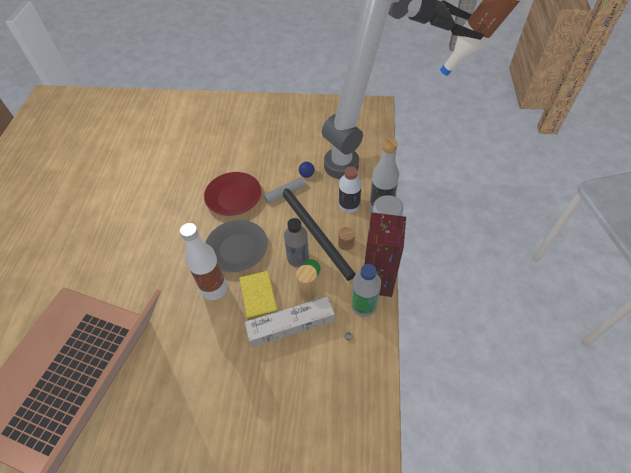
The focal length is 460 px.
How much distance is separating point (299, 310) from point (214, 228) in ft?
1.092

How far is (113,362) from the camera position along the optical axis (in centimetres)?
74.5

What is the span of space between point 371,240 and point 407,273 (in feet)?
3.555

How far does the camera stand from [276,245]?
43.50 inches

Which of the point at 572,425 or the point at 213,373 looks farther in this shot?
the point at 572,425

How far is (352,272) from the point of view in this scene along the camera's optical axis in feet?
3.375

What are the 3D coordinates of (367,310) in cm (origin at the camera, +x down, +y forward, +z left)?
(15.8, 96.7, -11.0)

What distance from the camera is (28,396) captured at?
0.902 m

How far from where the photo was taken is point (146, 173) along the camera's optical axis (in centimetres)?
125.5

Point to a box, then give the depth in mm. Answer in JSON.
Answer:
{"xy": [386, 248], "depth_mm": 865}

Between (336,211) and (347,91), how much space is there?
0.965 ft

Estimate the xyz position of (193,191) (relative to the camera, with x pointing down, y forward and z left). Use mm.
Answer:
(-118, 1211, 324)

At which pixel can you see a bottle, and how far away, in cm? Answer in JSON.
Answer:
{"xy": [349, 191], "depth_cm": 108.6}

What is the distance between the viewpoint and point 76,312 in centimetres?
100.4

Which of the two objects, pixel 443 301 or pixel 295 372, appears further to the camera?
pixel 443 301

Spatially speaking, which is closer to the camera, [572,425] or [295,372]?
[295,372]

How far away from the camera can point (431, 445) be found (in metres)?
1.521

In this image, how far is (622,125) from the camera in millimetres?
2366

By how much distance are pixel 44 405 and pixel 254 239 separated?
54.5 centimetres
